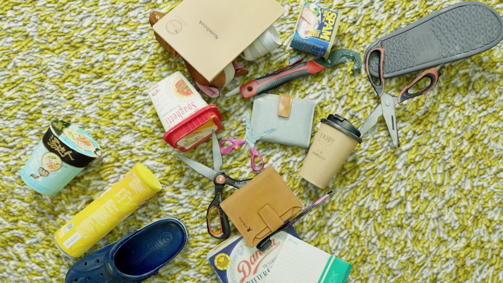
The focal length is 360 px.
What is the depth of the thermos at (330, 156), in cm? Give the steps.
Edge pixels: (348, 121), (303, 178)
Actual size parallel to the image plane ≈ 14.7 cm
Apparent size = √((348 - 303)² + (178 - 121)²) = 73 px
Depth = focal length × actual size / apparent size = 360 × 14.7 / 73 = 72.5 cm
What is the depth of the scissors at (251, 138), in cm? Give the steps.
Edge pixels: (219, 141), (263, 165)
Actual size parallel to the image plane ≈ 10.4 cm
Apparent size = √((263 - 219)² + (165 - 141)²) = 50 px
Depth = focal length × actual size / apparent size = 360 × 10.4 / 50 = 74.9 cm
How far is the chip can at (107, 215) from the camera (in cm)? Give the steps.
Edge pixels: (61, 250), (153, 173)
Actual size parallel to the image plane ≈ 23.7 cm
Apparent size = √((153 - 61)² + (250 - 173)²) = 120 px
Depth = focal length × actual size / apparent size = 360 × 23.7 / 120 = 71.1 cm
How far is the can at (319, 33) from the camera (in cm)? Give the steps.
Edge pixels: (323, 6), (309, 53)
Actual size parallel to the image plane ≈ 10.0 cm
Apparent size = √((323 - 309)² + (53 - 6)²) = 49 px
Depth = focal length × actual size / apparent size = 360 × 10.0 / 49 = 73.5 cm
